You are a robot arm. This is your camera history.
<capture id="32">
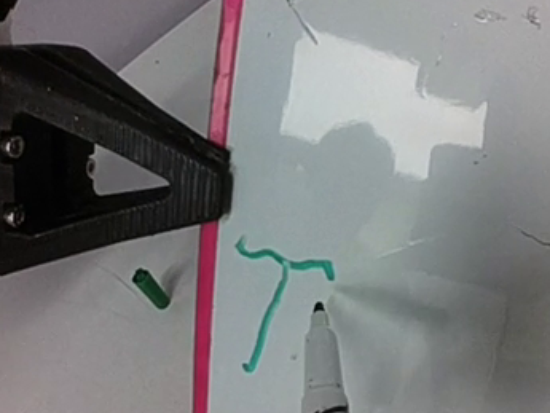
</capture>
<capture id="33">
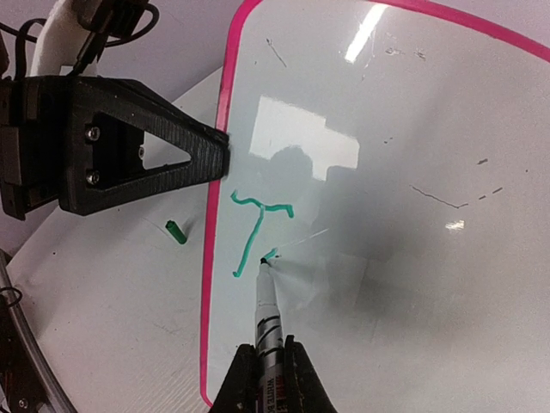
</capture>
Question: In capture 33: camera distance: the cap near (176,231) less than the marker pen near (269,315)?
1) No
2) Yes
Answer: 1)

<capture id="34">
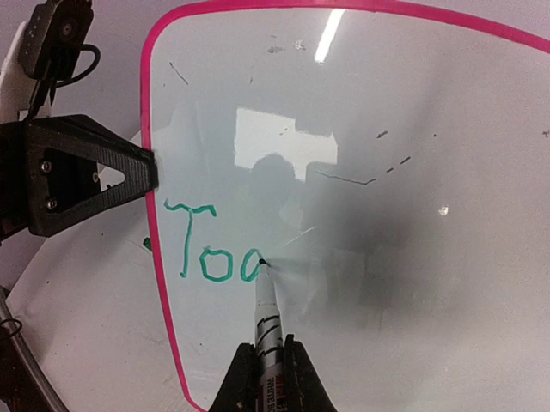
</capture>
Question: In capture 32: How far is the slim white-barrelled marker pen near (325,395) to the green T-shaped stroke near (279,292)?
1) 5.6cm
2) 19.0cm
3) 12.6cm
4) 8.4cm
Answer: 1)

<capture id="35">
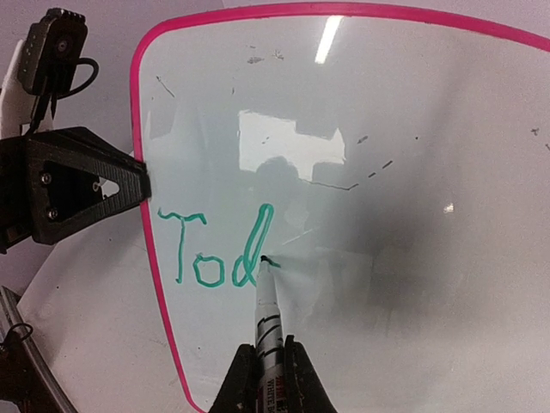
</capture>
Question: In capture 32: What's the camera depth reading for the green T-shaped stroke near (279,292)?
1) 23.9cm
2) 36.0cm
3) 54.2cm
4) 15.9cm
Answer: 4)

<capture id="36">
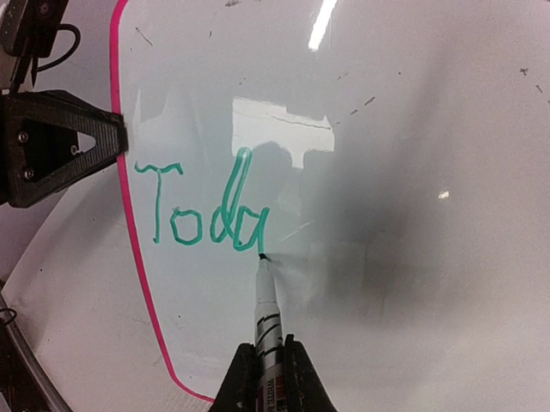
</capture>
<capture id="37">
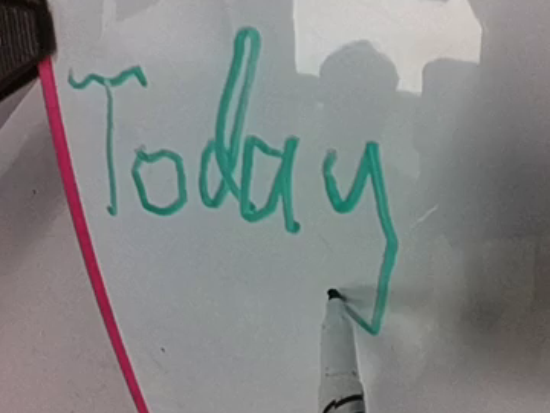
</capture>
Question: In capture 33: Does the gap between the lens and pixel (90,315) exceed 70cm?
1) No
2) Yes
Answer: 1)

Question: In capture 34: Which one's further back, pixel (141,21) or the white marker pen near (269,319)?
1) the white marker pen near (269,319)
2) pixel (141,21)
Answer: 2)

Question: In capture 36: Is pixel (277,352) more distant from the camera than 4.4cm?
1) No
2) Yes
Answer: 2)

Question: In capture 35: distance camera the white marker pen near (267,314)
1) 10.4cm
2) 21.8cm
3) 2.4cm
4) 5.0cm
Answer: 1)

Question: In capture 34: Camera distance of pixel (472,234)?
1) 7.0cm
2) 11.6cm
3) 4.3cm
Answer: 2)

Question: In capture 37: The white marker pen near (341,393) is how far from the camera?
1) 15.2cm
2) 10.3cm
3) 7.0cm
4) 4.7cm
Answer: 2)

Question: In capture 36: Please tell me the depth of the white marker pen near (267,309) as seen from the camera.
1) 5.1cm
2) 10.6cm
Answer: 2)

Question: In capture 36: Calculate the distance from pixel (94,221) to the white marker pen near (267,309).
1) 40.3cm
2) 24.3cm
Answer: 1)

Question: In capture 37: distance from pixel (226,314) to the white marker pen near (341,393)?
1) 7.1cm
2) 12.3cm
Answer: 1)

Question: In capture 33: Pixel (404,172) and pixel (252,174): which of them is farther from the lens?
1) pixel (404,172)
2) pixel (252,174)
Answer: 2)

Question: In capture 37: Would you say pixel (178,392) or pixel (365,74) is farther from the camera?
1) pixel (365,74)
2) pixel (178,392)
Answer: 2)

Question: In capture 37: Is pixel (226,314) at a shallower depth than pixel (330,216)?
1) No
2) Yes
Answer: 1)

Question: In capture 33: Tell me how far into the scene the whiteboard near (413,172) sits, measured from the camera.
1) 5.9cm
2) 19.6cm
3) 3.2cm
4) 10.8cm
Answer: 4)

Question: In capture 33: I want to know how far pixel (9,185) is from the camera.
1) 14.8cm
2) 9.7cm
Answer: 2)

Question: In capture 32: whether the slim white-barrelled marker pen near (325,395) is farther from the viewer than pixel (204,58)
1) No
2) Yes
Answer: 1)

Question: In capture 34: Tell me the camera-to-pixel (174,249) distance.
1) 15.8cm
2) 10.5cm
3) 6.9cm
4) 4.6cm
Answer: 1)

